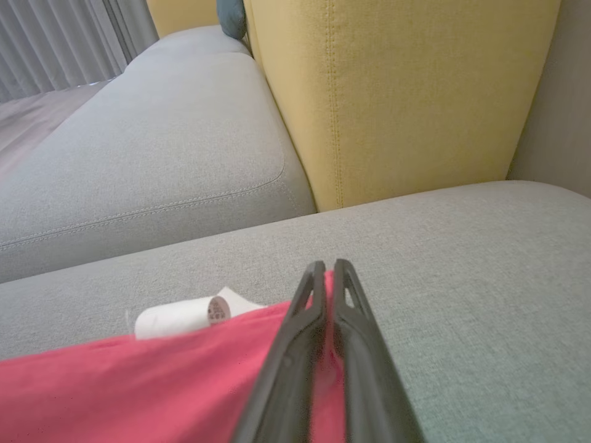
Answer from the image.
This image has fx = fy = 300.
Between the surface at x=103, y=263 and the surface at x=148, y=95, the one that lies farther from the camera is the surface at x=148, y=95.
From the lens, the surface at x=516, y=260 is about 0.22 metres away.
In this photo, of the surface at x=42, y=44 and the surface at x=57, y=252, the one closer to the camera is the surface at x=57, y=252.
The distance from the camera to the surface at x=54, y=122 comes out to 2.23 metres.
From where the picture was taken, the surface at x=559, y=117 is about 0.37 metres away.
